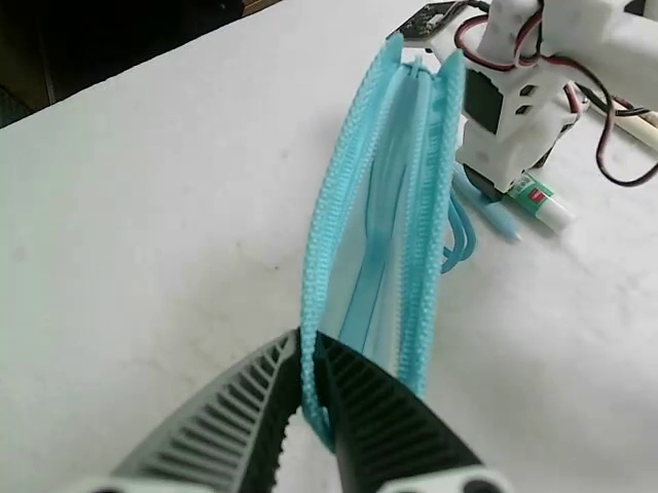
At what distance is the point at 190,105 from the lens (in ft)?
1.172

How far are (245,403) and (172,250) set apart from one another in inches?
9.74

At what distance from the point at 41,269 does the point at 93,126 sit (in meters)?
0.115

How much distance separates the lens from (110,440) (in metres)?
0.303

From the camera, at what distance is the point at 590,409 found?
27.4 cm

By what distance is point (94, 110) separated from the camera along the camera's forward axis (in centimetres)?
36.9

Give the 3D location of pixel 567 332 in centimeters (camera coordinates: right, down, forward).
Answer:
(15.1, 5.6, 28.5)

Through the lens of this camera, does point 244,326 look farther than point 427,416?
Yes

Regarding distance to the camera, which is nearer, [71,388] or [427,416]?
[427,416]

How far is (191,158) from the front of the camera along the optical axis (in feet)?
1.134

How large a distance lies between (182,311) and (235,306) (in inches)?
1.47

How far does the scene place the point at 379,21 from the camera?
353 millimetres

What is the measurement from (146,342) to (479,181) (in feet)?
0.813

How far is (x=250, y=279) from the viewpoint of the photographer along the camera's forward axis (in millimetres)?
316

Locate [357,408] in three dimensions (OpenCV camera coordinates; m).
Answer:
(0.008, 0.036, 0.101)

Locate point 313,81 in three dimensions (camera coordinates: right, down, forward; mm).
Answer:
(-4, -118, 347)

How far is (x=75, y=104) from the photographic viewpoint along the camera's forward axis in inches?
14.69

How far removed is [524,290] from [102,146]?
1.046 ft

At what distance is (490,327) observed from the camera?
29.2 centimetres

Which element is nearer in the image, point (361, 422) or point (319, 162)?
point (361, 422)

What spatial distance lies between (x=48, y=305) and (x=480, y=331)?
11.62 inches
